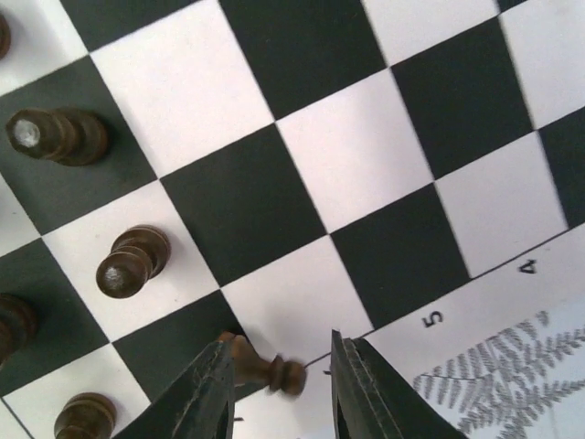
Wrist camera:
### Roughly how far is pixel column 233, row 327 from pixel column 154, row 397 in the actual scene? [cm]
3.4

### Roughly how far is pixel column 27, row 232 from pixel column 27, row 79 in the actual scene? [cm]
4.2

### Roughly how far is pixel column 389, row 237 from pixel column 233, row 72 in the actual scene? [cm]
6.8

### How far is pixel column 27, row 79 from me, looking through this camera? [cm]
10.2

### From the camera, how far is pixel column 389, row 237? [cm]
12.5

### depth from camera for pixel column 154, row 397
[cm]
12.3

### For this image, determine the depth of pixel column 233, row 72. [cm]
10.9

### depth from camera for pixel column 27, row 232
[cm]
10.9

